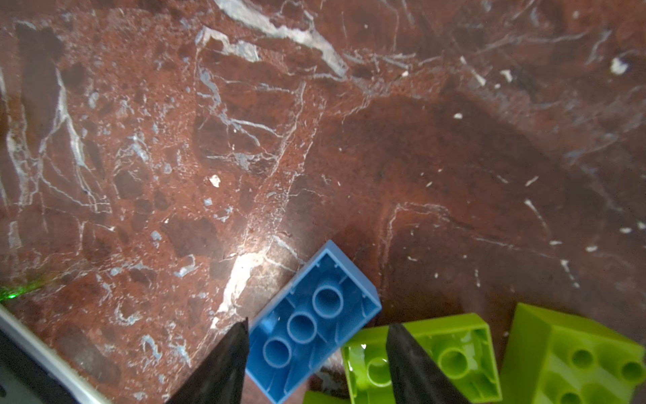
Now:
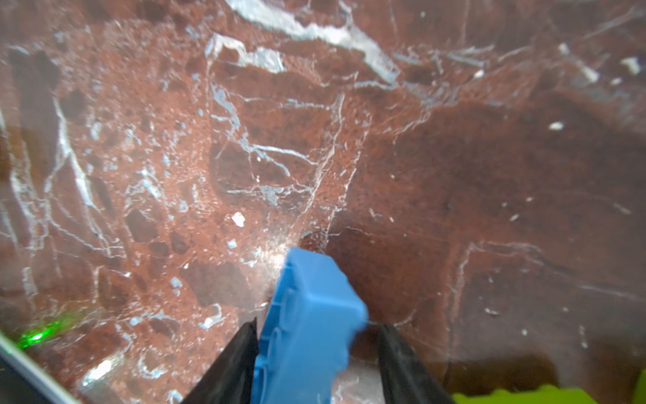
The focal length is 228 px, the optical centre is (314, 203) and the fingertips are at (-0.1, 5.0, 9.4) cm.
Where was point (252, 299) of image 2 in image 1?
[223, 250]
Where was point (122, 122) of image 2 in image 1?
[118, 94]
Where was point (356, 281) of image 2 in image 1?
[309, 234]
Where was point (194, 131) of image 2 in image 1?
[181, 105]
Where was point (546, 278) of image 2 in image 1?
[451, 232]
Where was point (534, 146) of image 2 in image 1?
[443, 130]
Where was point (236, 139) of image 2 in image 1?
[217, 114]
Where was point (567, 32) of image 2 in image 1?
[464, 48]
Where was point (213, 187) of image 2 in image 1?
[195, 153]
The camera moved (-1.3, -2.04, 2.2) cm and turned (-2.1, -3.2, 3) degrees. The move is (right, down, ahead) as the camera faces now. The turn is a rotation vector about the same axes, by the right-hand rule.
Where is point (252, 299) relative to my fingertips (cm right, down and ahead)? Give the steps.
Match in image 1: (223, 250)
Lens distortion: small
Without the rotation = (223, 250) rotated by (2.1, 3.2, -3) degrees = (240, 245)
Shift in y = 245 - 299 = -54 px
Pixels from centre = 245 - 203 = 42 px
Depth = (focal length · move down - pixels from centre · move ahead) / shift = (228 · (-2.04) - 42 · 2.2) / (-54) = (-465.12 - 92.4) / (-54) = -557.52 / (-54) = 10.3 cm
Right of the camera ≈ -2.8 cm
Down from the camera ≈ 4.0 cm
Offset = (right, down, depth) - fingertips = (-2.8, 4.0, 10.3) - (-0.1, 5.0, 9.4) = (-2.7, -1.0, 0.9) cm
Is that point where the fingertips would close? maybe
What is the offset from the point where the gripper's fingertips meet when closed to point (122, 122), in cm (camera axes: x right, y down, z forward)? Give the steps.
Match in image 1: (118, 94)
Lens distortion: small, but non-square pixels can throw off triangulation
Estimated depth ≈ 11.2 cm
Right of the camera ≈ -9.4 cm
Down from the camera ≈ -3.7 cm
Offset = (right, down, depth) - fingertips = (-9.4, -3.7, 11.2) - (-0.1, 5.0, 9.4) = (-9.3, -8.7, 1.8) cm
Is that point where the fingertips would close? no
